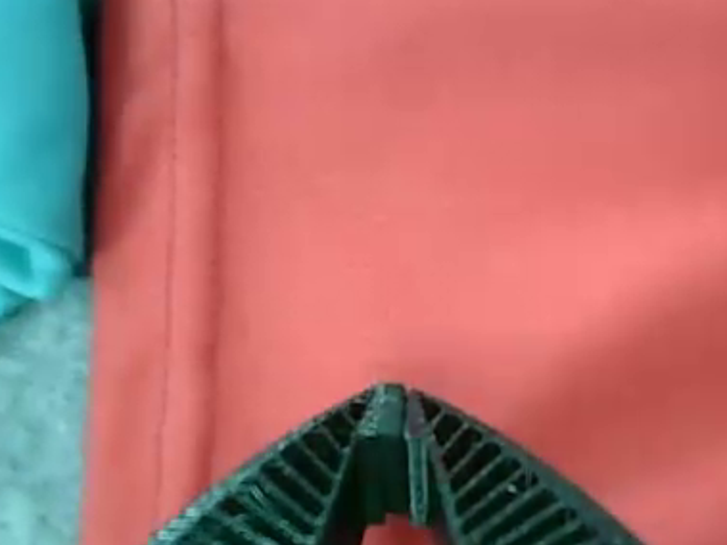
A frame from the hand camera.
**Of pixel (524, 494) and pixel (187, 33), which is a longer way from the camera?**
pixel (187, 33)

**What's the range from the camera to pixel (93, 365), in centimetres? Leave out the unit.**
13.3

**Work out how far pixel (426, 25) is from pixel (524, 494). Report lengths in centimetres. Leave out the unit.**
6.9

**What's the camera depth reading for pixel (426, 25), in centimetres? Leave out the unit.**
12.8

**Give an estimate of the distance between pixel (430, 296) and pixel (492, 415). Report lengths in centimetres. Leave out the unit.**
2.0

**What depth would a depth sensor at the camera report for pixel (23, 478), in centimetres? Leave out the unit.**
14.2

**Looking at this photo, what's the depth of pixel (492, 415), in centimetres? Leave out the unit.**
12.8

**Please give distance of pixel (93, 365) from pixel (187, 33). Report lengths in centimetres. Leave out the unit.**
5.1

